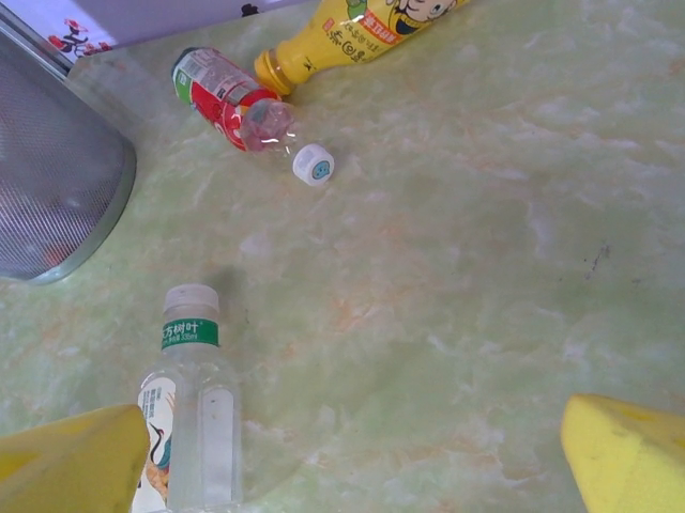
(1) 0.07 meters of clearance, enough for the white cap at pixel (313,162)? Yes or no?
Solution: Yes
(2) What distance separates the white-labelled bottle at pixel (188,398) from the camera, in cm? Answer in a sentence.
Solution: The z-distance from the camera to the white-labelled bottle at pixel (188,398) is 27.0 centimeters.
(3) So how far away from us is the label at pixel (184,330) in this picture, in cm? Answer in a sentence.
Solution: The range from the camera to the label at pixel (184,330) is 29.7 centimeters.
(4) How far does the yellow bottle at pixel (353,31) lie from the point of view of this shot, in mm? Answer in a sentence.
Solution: The yellow bottle at pixel (353,31) has a depth from the camera of 347 millimeters.
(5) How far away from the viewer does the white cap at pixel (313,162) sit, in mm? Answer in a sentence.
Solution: The z-distance from the camera to the white cap at pixel (313,162) is 324 millimeters.
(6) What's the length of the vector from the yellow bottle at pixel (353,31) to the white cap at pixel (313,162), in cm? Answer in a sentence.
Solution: The yellow bottle at pixel (353,31) and the white cap at pixel (313,162) sit about 12.3 centimeters from each other.
